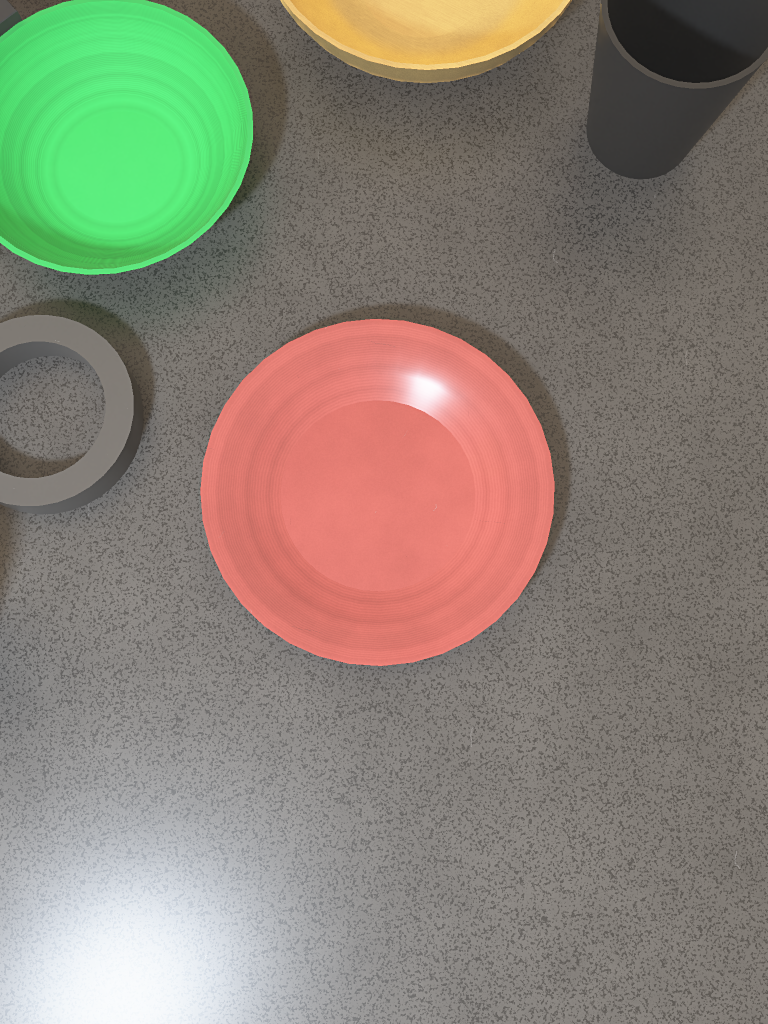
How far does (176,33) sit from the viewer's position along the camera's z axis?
609 millimetres

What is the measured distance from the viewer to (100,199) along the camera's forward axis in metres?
0.622

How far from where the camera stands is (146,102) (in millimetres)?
633

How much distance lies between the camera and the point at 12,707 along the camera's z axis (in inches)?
22.61

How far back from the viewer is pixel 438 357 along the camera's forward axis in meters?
0.590

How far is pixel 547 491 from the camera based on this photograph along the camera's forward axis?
0.571m

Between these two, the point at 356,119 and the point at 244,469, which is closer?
the point at 244,469

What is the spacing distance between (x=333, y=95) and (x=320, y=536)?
264mm

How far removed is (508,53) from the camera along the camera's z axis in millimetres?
582

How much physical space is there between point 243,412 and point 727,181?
311 millimetres

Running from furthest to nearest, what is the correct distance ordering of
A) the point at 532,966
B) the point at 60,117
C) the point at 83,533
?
the point at 60,117 → the point at 83,533 → the point at 532,966

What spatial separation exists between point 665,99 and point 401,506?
244 mm

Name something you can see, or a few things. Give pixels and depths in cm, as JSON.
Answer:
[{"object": "plate", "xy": [377, 492], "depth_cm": 59.0}]

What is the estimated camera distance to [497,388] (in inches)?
23.00

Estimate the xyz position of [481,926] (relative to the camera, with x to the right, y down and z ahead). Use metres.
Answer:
(0.050, 0.212, 0.553)

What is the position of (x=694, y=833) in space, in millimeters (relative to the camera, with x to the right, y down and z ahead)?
(161, 167, 561)

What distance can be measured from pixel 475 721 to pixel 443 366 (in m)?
0.192

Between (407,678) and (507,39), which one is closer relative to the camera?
(407,678)
